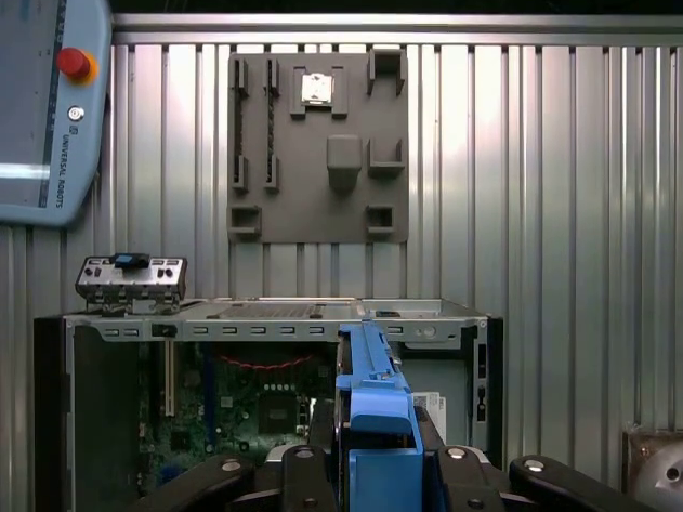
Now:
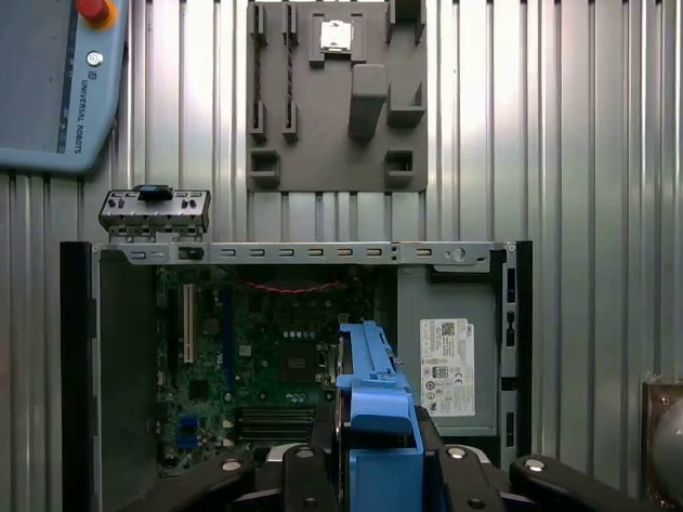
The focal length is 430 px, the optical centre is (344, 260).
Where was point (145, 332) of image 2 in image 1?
[126, 388]
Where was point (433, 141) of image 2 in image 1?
[414, 190]
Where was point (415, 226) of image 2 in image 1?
[396, 277]
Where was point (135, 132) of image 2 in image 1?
[118, 183]
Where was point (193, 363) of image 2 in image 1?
[174, 415]
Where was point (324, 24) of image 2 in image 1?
[305, 77]
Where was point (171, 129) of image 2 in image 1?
[153, 177]
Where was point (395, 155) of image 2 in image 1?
[375, 209]
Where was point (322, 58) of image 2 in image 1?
[302, 111]
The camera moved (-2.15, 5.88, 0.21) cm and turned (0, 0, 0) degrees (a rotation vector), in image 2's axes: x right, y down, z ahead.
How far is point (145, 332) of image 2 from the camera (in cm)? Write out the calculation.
Same point in image 1: (126, 388)
Lens distortion: small
Without the rotation = (126, 388) rotated by (0, 0, 0) degrees = (126, 388)
Parallax in y = 388 − 332 = 56 px
Pixels from centre = 388 − 260 = 128 px
Depth = (focal length × move down − pixels from centre × move ahead) / parallax = (430 × 5.88 − 128 × 0.21) / 56 = (2528.4 − 26.88) / 56 = 2501.52 / 56 = 44.7 cm
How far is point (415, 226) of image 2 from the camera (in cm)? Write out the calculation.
Same point in image 1: (396, 277)
Lens distortion: small
Without the rotation = (396, 277) rotated by (0, 0, 0) degrees = (396, 277)
Parallax in y = 277 − 226 = 51 px
Pixels from centre = 277 − 260 = 17 px
Depth = (focal length × move down − pixels from centre × move ahead) / parallax = (430 × 5.88 − 17 × 0.21) / 51 = (2528.4 − 3.57) / 51 = 2524.83 / 51 = 49.5 cm
